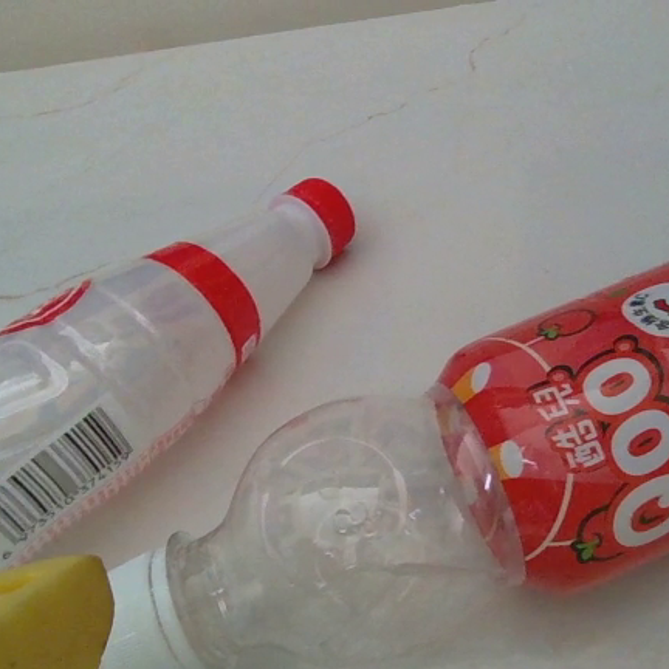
the Qoo bottle near column 559, row 466 z distance from camera = 11.8 centimetres
the red-banded bottle near column 143, row 356 horizontal side vs hand = Left
vertical end effector jog to the red-banded bottle near column 143, row 356 in wrist frame = 0.2 centimetres up
